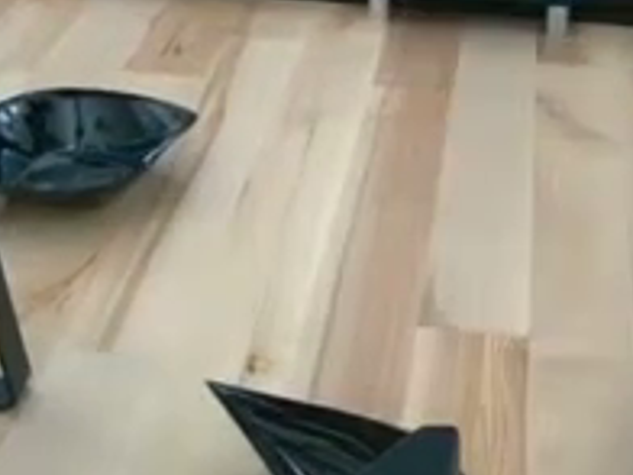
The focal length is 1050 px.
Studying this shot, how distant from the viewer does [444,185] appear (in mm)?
487

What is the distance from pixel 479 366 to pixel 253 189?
0.502ft

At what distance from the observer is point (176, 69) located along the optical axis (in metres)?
0.584

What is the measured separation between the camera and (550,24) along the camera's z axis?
616 millimetres

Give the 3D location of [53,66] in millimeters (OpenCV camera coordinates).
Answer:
(-133, -89, 589)

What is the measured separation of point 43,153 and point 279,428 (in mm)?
205

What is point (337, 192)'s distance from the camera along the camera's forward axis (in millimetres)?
487

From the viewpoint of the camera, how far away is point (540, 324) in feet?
1.326

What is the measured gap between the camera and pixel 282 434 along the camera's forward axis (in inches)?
13.33

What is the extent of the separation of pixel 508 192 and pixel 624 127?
0.091m

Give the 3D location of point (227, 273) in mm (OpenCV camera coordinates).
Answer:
(-34, 15, 440)

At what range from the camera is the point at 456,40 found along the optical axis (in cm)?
61.1

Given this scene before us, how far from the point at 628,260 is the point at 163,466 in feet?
0.692

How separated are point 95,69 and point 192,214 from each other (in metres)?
0.150

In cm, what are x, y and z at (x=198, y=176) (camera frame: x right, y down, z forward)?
(-5.1, -2.7, 50.0)

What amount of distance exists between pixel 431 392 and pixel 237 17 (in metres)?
0.329

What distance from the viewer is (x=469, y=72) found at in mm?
577

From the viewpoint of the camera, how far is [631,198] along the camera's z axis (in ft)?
1.558
